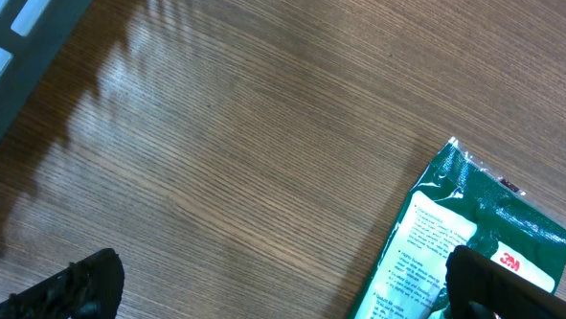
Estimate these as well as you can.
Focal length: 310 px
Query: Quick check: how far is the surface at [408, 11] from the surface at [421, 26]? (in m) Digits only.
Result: 0.016
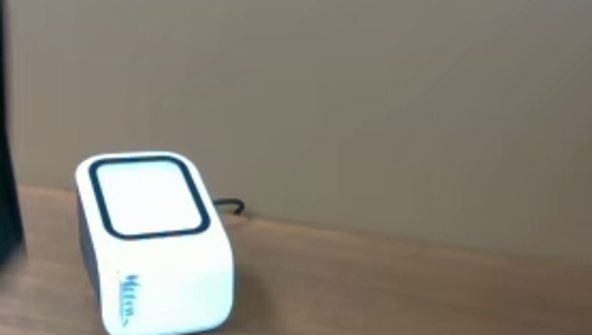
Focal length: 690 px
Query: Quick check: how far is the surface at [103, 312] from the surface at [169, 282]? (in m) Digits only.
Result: 0.046
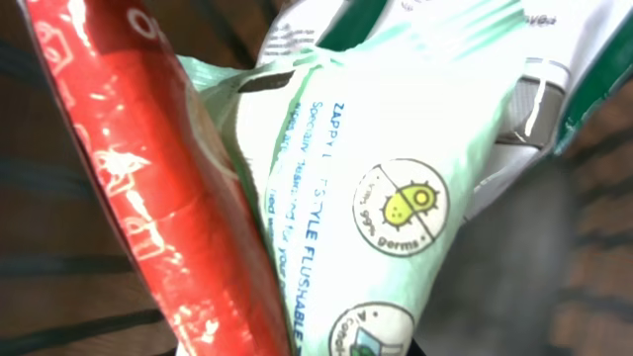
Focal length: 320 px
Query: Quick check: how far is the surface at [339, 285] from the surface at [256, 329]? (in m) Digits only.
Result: 0.019
